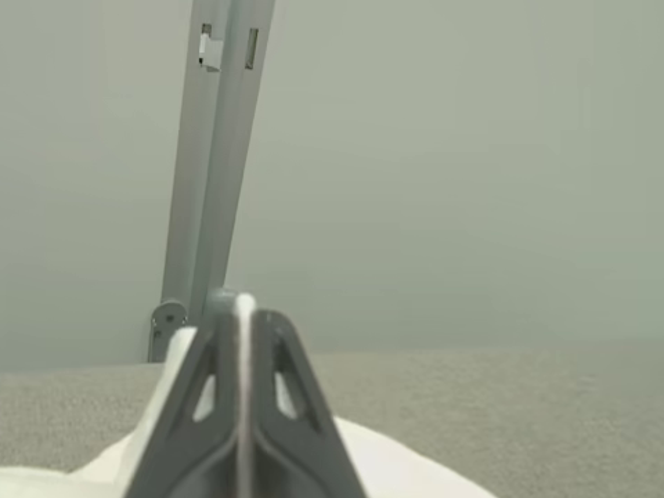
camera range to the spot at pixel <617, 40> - 759 mm
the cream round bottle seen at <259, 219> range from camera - Can't see any cream round bottle
